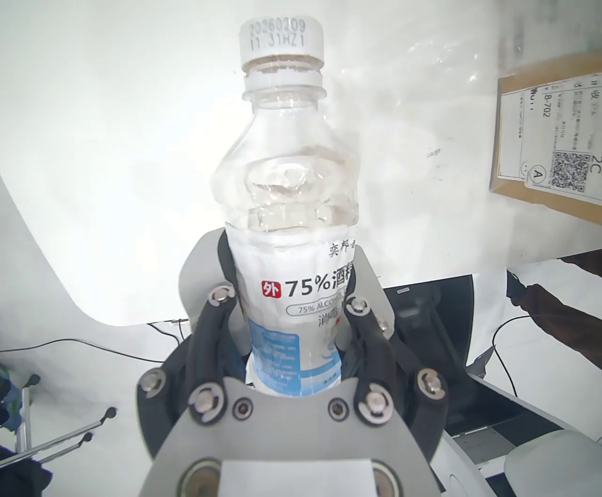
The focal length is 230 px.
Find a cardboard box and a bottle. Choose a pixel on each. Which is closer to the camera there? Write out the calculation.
Cardboard box: pixel (504, 185), depth ≈ 21.0 cm
Bottle: pixel (285, 185), depth ≈ 7.8 cm
Compare the depths: 7.8 < 21.0
Answer: bottle
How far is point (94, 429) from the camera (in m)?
1.399
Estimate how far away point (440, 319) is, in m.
0.701
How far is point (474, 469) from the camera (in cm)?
32.3
